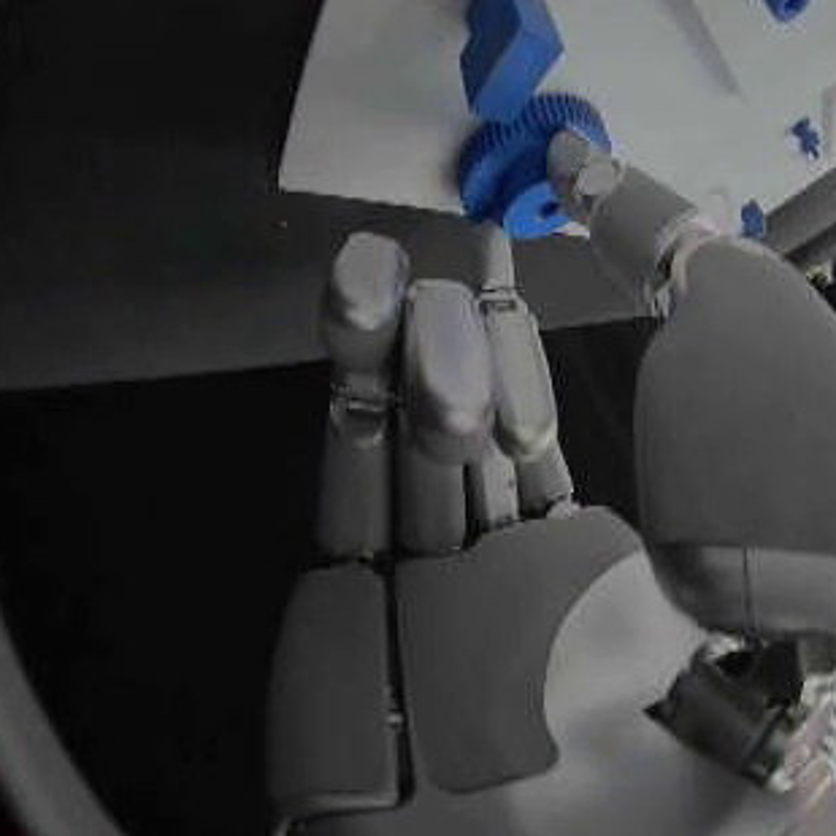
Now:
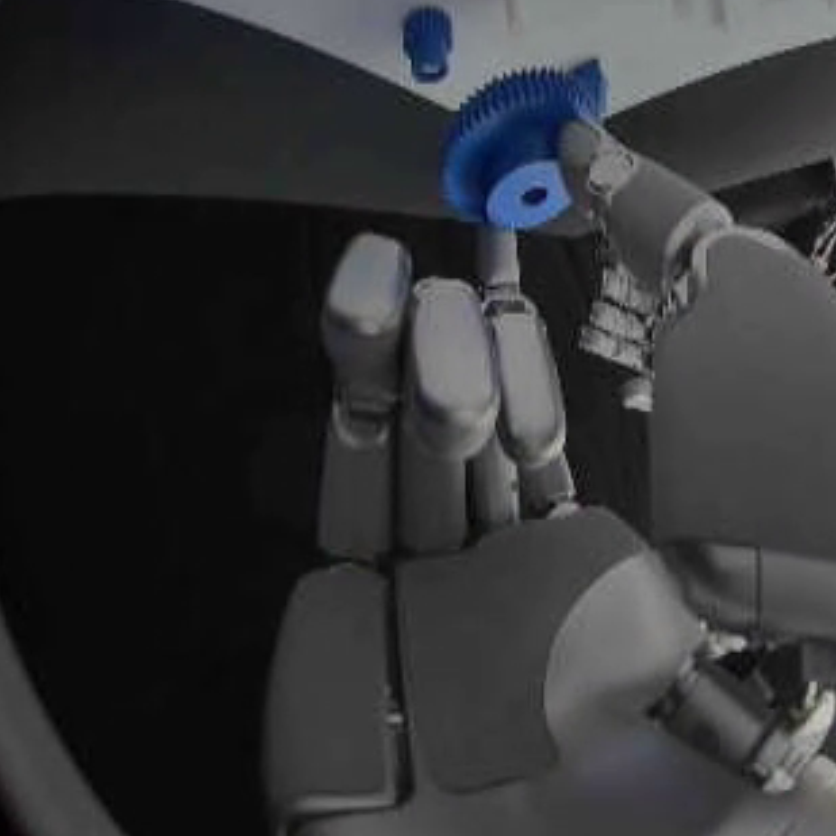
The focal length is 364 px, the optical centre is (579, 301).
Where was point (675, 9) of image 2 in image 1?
[802, 161]
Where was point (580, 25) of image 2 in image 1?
[751, 189]
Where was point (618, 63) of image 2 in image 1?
[766, 196]
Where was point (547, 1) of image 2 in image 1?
[739, 185]
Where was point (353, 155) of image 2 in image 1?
[585, 294]
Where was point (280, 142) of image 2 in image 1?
[545, 296]
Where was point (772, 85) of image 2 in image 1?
out of view
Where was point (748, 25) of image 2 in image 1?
out of view
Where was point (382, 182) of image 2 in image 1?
[592, 307]
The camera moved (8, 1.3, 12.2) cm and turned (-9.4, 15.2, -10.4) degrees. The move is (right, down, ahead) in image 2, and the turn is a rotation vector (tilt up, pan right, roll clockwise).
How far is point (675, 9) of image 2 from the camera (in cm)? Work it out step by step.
In image 1: (802, 161)
Lens distortion: too large to triangulate
Estimated depth ≈ 16.1 cm
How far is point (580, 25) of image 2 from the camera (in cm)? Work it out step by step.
In image 1: (751, 189)
Lens distortion: too large to triangulate
Estimated depth ≈ 16.3 cm
